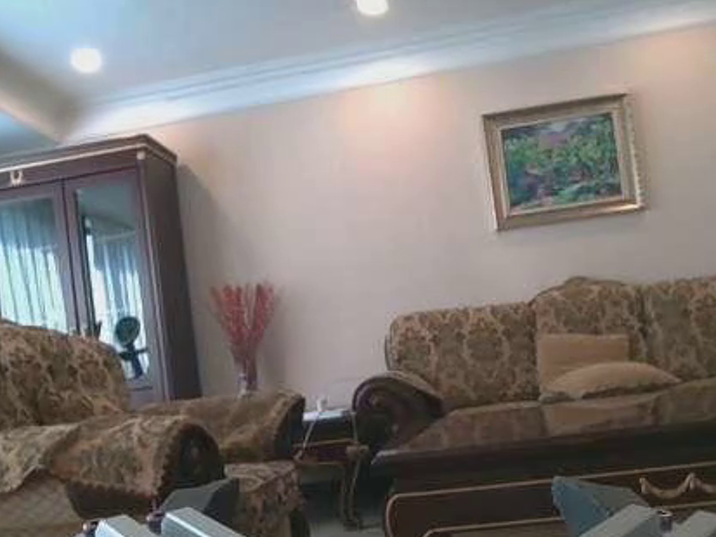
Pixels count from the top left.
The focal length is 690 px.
viewer distance to the point at (122, 26) - 3.4 metres
the point at (569, 399) compared to the point at (110, 111), nearer - the point at (569, 399)
farther from viewpoint the point at (458, 58) vs the point at (259, 456) - the point at (458, 58)
true distance the point at (259, 456) to the point at (569, 399) - 1.3 metres
the point at (52, 2) ↔ the point at (110, 111) distance - 1.1 metres
real distance the point at (37, 520) to the point at (458, 58) - 3.3 metres
sensor-to-point at (52, 2) distance - 3.2 metres
the point at (37, 520) distance from lens - 1.5 metres
